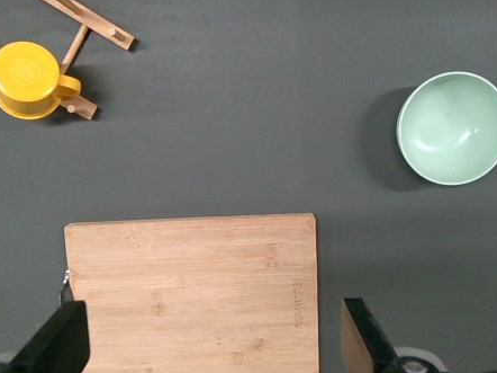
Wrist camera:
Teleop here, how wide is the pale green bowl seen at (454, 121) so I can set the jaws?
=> 13.5cm
